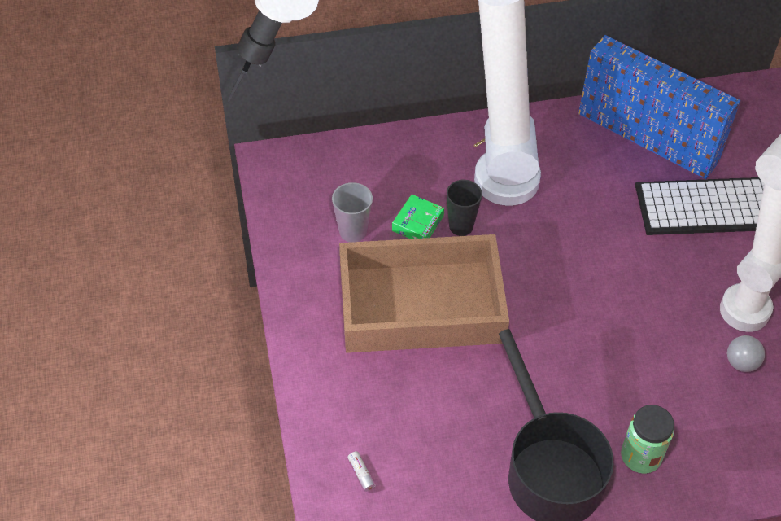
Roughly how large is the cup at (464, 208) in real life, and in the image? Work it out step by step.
Physical size ≈ 11.1 cm
Endpoints: (464, 180), (464, 235)
Apparent size = 235 - 180 = 55 px
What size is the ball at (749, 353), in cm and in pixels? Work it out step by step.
Physical size ≈ 6.4 cm
Endpoints: (727, 353), (764, 353)
Apparent size = 764 - 727 = 37 px
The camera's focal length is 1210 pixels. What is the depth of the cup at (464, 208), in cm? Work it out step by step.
Depth = focal length * physical size / apparent size = 1210 * 11.1 / 55 = 244.2 cm
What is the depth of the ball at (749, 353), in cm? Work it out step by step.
Depth = focal length * physical size / apparent size = 1210 * 6.4 / 37 = 209.3 cm
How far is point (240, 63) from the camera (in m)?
2.531
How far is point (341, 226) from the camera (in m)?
2.363
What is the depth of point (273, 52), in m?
2.524
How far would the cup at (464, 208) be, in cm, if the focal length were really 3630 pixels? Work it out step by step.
Depth = focal length * physical size / apparent size = 3630 * 11.1 / 55 = 732.6 cm
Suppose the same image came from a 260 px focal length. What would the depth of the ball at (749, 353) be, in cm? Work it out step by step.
Depth = focal length * physical size / apparent size = 260 * 6.4 / 37 = 45.0 cm
